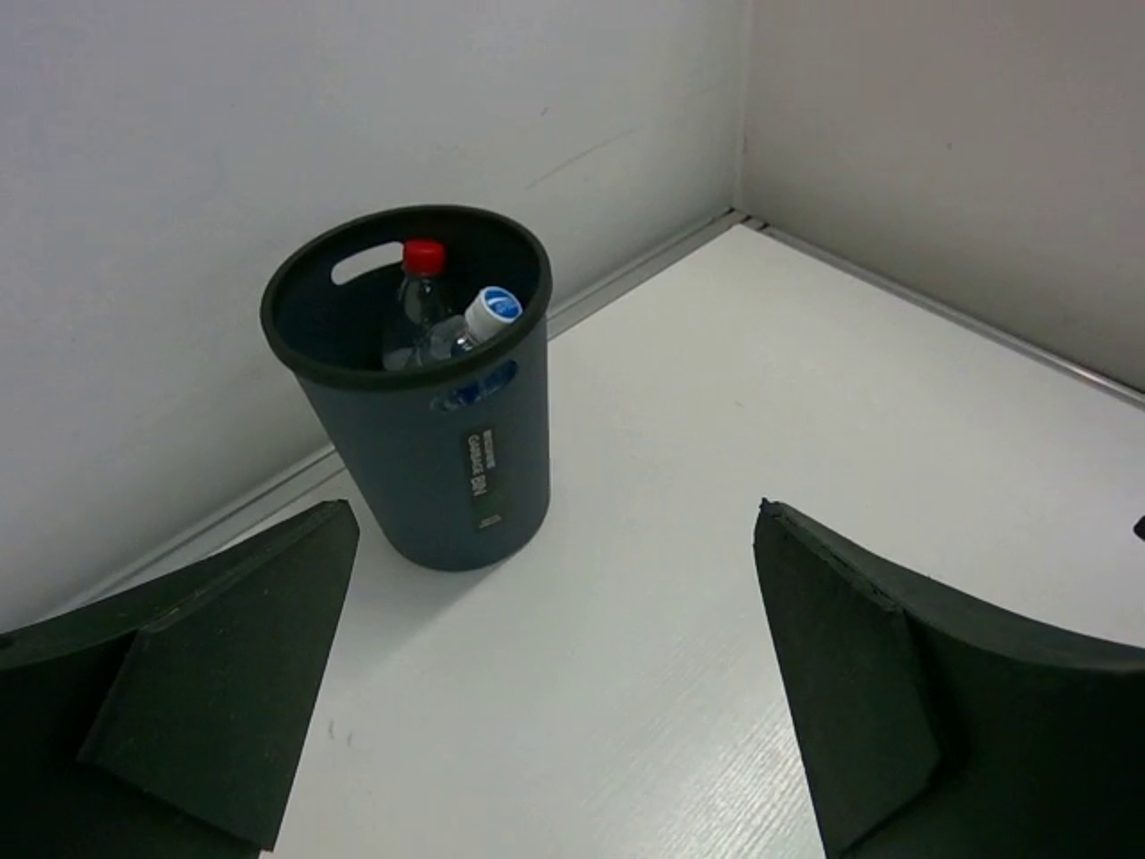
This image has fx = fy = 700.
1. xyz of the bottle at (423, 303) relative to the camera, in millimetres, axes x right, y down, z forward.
(-122, -100, 549)
